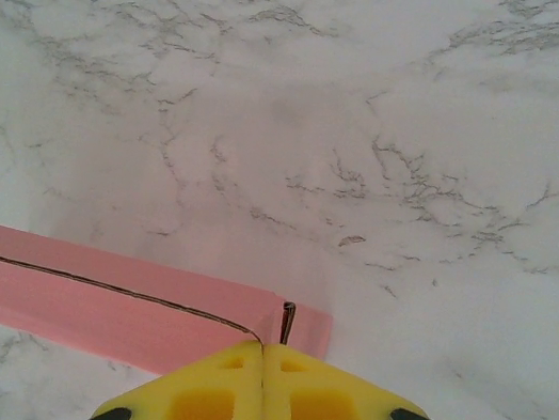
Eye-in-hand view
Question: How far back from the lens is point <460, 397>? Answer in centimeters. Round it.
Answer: Approx. 21 cm

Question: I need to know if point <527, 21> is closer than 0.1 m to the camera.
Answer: No

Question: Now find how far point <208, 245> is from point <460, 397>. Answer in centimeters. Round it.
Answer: Approx. 16 cm

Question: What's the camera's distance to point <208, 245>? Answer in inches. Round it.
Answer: Approx. 10 in

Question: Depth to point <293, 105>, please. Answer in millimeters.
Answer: Approx. 268 mm

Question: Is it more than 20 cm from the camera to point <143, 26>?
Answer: Yes

